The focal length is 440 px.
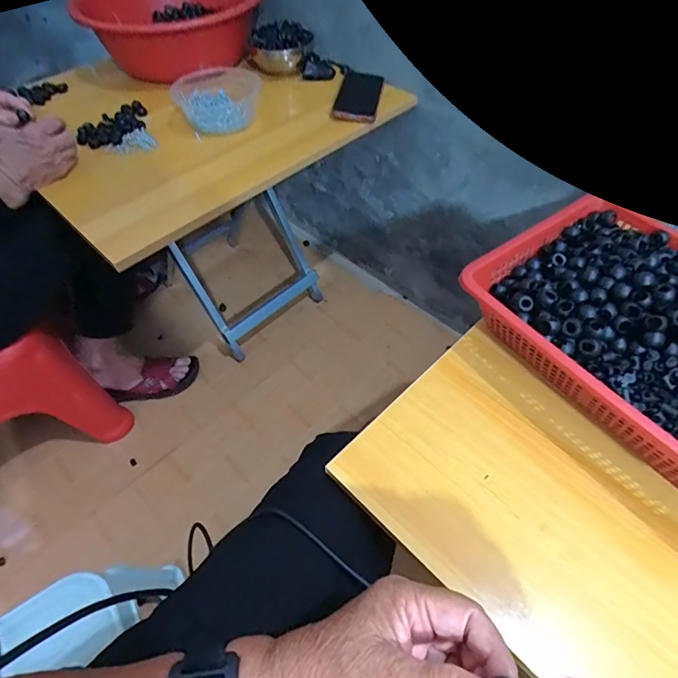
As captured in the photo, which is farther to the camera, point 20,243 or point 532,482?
point 20,243

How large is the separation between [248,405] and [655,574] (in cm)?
80.1

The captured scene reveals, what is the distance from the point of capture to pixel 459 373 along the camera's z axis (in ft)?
1.426

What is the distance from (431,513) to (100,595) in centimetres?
44.5

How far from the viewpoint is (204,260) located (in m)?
1.285

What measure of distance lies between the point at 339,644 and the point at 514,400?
0.886 feet

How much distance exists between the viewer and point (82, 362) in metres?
0.849

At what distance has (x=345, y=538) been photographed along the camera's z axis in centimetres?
38.0

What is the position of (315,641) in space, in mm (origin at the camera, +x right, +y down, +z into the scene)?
(-13, 163, 236)

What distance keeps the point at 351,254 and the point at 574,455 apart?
968 mm

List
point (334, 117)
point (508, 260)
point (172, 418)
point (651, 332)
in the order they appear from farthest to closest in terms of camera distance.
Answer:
point (172, 418), point (334, 117), point (508, 260), point (651, 332)

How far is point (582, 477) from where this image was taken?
37.1cm

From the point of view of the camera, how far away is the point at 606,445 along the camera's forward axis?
385 millimetres

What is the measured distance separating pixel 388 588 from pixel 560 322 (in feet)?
0.836

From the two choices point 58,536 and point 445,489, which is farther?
point 58,536

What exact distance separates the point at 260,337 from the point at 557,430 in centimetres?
83.5

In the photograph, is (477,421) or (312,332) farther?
(312,332)

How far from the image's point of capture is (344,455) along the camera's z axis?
38.6 cm

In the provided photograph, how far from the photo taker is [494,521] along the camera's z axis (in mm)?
350

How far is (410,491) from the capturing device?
14.42 inches

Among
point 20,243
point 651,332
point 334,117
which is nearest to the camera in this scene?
point 651,332

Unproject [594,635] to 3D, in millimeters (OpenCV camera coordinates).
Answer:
(177, 205, 304)

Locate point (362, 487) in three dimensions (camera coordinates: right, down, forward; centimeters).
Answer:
(2.0, 12.6, 37.2)
